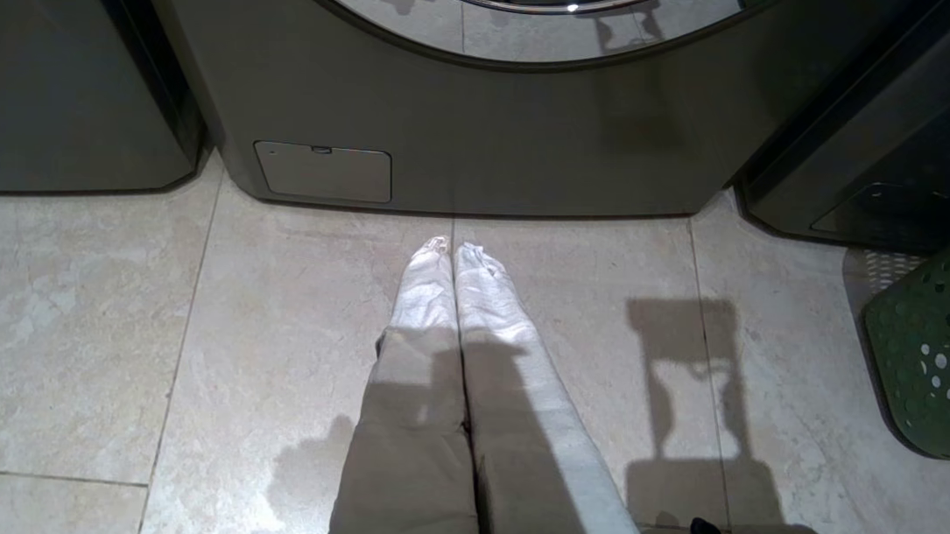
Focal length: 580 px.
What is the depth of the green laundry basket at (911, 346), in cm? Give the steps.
Actual size ≈ 19.6 cm
Opposite edges: (911, 272), (911, 445)
Size in pixels = 445 − 272 = 173 px
Distance from the camera = focal length × actual size / size in pixels = 580 × 19.6 / 173 = 65.7 cm
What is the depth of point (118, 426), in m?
0.685
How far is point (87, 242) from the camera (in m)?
0.773
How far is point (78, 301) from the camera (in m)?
0.742
